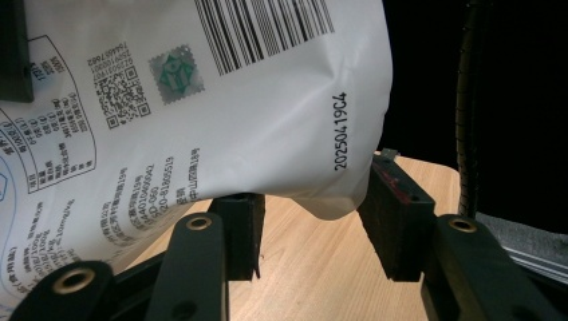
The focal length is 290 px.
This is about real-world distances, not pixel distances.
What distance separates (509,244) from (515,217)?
104 mm

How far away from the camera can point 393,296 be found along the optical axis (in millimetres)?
218

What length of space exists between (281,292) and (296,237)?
6.0cm

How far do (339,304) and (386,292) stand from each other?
1.51 inches

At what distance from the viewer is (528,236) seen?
1.018 m

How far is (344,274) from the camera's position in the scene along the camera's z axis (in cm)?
23.6

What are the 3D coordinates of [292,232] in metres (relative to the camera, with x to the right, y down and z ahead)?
(0.008, 0.069, 0.282)

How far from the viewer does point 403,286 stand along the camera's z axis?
225 mm

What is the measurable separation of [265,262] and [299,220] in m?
0.063

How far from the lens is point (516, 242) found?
99.4 cm

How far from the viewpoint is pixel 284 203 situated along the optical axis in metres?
0.320

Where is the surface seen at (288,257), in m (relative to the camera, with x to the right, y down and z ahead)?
(0.004, 0.085, 0.255)

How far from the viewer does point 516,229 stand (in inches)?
41.32

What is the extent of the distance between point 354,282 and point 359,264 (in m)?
0.020

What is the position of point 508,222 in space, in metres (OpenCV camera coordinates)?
(0.835, 0.230, 1.074)

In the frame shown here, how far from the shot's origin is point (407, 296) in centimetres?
21.8

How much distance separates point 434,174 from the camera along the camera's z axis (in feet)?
1.172

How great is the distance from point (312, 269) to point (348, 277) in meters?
0.030
